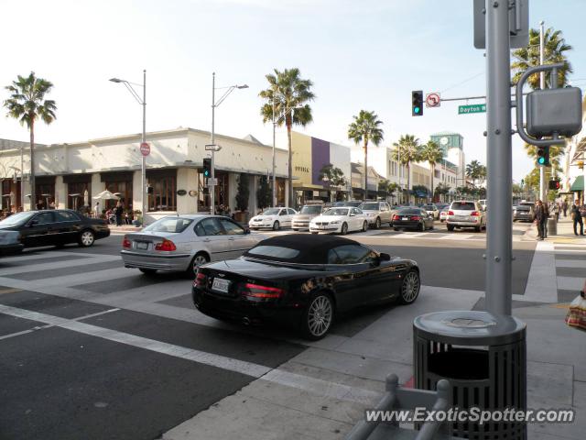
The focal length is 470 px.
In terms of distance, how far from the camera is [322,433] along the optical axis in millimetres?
3686

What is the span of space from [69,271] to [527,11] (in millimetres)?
11116

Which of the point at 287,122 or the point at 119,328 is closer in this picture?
the point at 119,328

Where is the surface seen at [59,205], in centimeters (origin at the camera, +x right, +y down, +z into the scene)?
(-2037, -124, 4109)

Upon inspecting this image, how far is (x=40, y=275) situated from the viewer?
36.3 feet

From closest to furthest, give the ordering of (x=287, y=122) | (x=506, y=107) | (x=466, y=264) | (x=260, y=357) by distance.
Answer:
(x=506, y=107)
(x=260, y=357)
(x=466, y=264)
(x=287, y=122)

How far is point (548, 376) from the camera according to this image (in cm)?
480

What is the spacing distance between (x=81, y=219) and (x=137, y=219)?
14390mm

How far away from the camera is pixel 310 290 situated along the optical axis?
19.7 ft

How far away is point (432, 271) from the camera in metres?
11.8

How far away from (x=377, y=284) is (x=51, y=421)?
4.78m

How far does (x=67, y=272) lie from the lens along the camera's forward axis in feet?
37.6

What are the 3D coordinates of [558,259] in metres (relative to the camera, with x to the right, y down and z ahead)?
(8.08, 1.21, 14.33)

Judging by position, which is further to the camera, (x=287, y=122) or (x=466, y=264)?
(x=287, y=122)

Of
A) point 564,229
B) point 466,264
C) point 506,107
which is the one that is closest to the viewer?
point 506,107

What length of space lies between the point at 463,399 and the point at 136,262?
885 cm

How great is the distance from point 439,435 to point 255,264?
440 cm

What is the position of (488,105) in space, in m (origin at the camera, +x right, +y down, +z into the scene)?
(1.58, -0.92, 3.81)

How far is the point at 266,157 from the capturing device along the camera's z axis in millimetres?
42031

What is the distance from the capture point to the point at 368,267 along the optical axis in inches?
282

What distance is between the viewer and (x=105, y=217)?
36469 millimetres

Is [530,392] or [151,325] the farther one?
[151,325]

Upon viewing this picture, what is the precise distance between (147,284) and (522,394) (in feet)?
27.6
